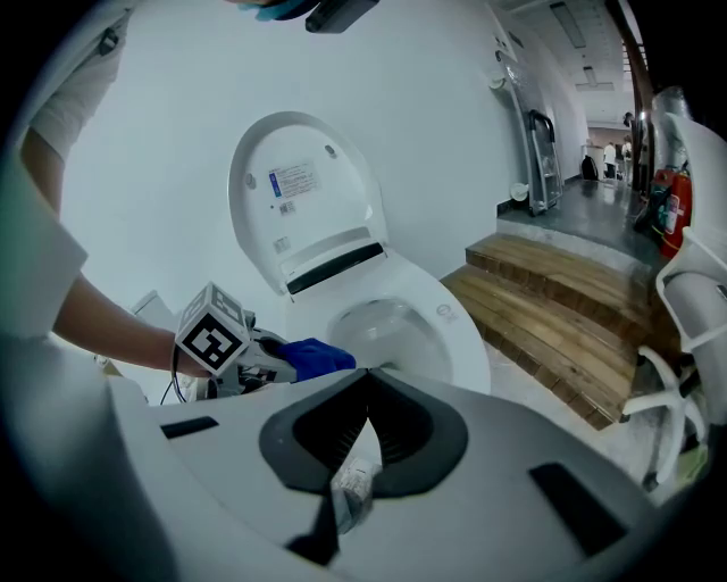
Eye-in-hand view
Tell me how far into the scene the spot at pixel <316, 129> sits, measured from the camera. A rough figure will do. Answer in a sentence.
I'd estimate 17 in.

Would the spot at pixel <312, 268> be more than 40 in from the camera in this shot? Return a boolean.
false

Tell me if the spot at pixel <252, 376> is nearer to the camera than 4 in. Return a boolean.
false

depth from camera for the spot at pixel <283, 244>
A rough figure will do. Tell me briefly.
About 19 in.

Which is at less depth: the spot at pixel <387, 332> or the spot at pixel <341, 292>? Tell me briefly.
Closer: the spot at pixel <341, 292>

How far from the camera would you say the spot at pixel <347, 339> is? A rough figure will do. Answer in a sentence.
It's 20 in away.

